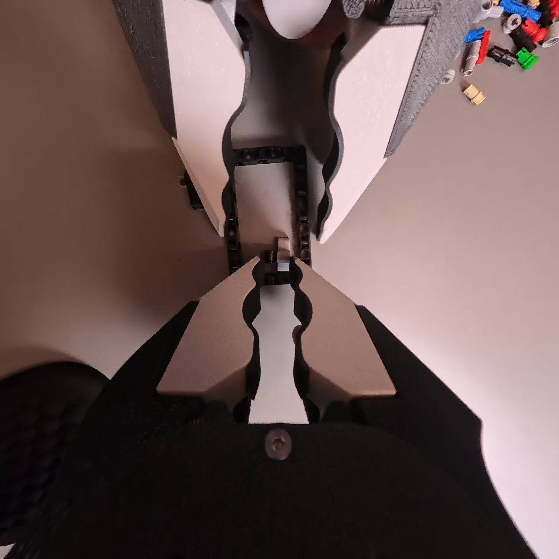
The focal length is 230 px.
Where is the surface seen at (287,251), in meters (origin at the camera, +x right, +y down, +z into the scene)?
(0.005, -0.018, 0.149)

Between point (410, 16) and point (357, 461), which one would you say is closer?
point (357, 461)

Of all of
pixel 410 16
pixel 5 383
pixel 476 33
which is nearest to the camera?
pixel 410 16

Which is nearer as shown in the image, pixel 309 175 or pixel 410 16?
pixel 410 16

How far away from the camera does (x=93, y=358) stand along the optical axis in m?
0.18

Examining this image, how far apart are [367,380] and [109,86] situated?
0.721 ft

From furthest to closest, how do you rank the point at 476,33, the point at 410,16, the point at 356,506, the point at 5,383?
the point at 5,383 → the point at 476,33 → the point at 410,16 → the point at 356,506

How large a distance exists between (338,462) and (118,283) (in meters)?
0.18

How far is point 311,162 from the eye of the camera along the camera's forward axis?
15.5 centimetres

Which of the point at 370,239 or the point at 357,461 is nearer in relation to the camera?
the point at 357,461

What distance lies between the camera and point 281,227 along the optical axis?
163mm

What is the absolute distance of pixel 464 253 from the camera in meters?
0.16

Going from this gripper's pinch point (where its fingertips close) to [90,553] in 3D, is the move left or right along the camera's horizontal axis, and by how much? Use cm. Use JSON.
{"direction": "left", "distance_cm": 3.0}

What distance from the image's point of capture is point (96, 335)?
0.588 ft

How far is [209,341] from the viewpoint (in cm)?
7.8

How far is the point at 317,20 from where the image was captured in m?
0.09

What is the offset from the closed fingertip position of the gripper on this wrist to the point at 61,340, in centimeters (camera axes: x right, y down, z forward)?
(-16.8, 6.1, 2.8)

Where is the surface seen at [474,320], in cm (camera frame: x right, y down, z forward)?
(14.1, 2.9, 16.9)

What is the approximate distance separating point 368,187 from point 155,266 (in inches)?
6.21

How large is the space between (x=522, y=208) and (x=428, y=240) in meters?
0.06

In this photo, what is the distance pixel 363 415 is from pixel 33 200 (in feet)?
0.78

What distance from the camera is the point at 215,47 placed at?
0.07 meters

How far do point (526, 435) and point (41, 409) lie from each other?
1.200 feet

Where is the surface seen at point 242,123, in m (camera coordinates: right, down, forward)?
(-0.024, -0.101, 0.152)

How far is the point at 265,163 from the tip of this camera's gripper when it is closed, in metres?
0.06

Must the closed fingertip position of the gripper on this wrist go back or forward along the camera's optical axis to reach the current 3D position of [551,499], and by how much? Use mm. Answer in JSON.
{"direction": "forward", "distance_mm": 39}

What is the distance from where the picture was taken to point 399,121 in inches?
3.57
